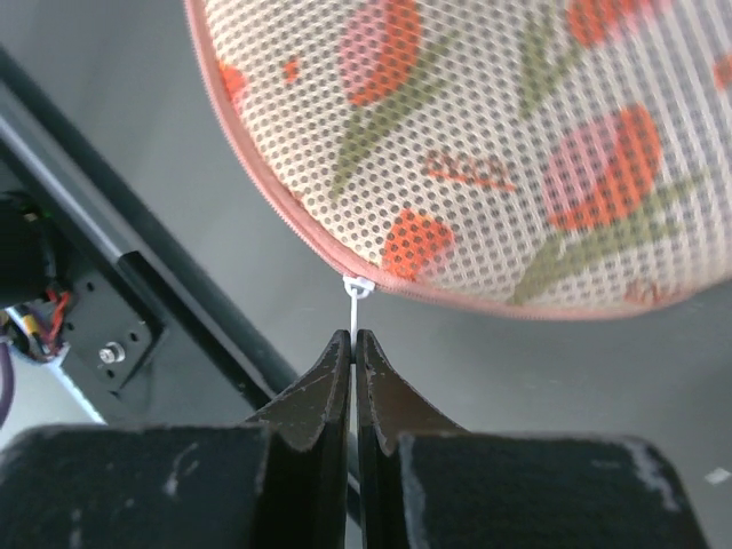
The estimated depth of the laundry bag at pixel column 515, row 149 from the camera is 11.1 centimeters.
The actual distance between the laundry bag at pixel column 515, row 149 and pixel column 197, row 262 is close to 18.0 centimeters.
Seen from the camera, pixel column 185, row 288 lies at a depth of 26.1 centimeters.
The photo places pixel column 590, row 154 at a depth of 10.8 centimeters.
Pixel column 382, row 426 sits 7.4 centimeters from the camera.
